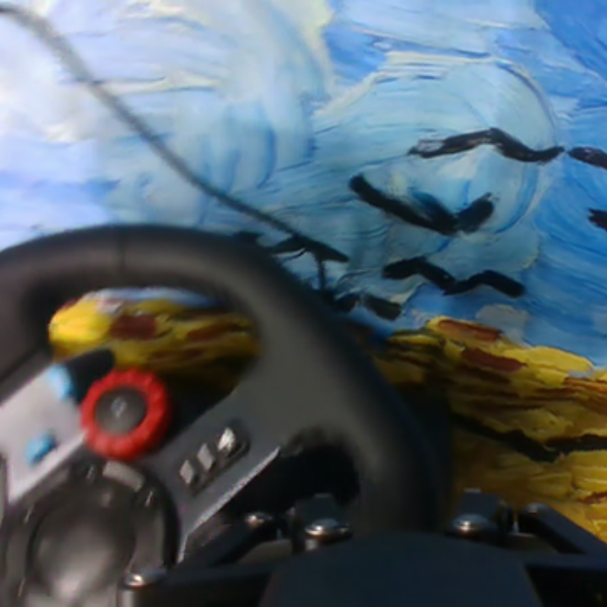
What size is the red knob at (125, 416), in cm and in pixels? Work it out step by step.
True size ≈ 3.6 cm
Endpoints: (125, 370), (125, 459)
Size in the image = 459 − 370 = 89 px
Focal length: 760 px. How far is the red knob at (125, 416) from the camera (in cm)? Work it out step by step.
Depth = focal length × true size ÷ size in the image = 760 × 3.6 ÷ 89 = 30.7 cm
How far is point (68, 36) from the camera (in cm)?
34.1
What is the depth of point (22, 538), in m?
0.295
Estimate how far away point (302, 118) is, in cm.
35.1
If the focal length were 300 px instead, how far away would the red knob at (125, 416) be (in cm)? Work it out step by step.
Depth = focal length × true size ÷ size in the image = 300 × 3.6 ÷ 89 = 12.1 cm
